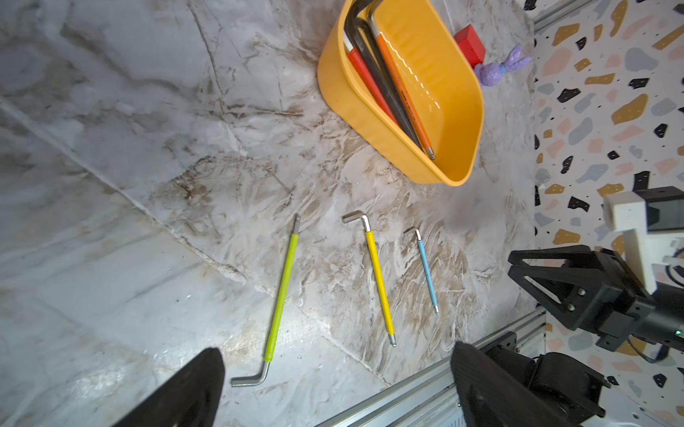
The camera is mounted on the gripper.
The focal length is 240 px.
the lime-green-sleeved hex key near (241, 381) offset from gripper (L/R) (meters): 0.09 left
up-down alignment to the lime-green-sleeved hex key near (241, 381), tool frame (meters): 0.14 down
the yellow-sleeved hex key near (357, 215) camera depth (meters): 0.30
fingertip plane to the lime-green-sleeved hex key near (241, 381) (meters): 0.08
